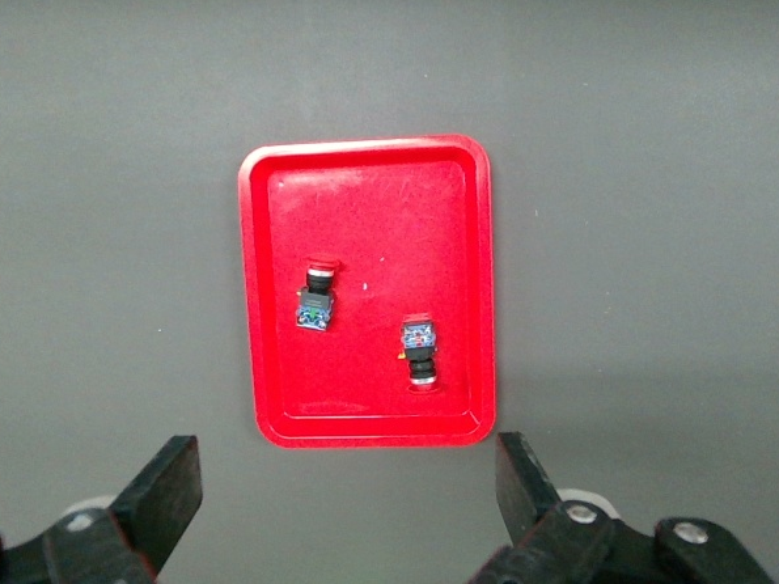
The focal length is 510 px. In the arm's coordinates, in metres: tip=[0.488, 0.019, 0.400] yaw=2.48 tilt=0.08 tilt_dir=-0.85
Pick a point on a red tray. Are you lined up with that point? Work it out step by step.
Red tray: at (397, 210)
Where the gripper would land: (403, 304)
Gap right in the image ≈ -0.005 m
Gap up in the image ≈ 0.104 m
Image right, in the arm's axes = (cos(yaw), sin(yaw)) = (cos(2.48), sin(2.48)) = (-0.789, 0.614)
Image up, in the arm's axes = (-sin(yaw), cos(yaw)) = (-0.614, -0.789)
Move = gap right * image right + gap up * image up = -0.005 * (-0.789, 0.614) + 0.104 * (-0.614, -0.789) = (-0.060, -0.085) m
New position = tip + move = (0.488, 0.019) + (-0.060, -0.085) = (0.428, -0.066) m
Length of the move = sqrt((-0.060)^2 + (-0.085)^2) = 0.104 m
Lined up (within 0.02 m)? 0.104 >= 0.02, so no
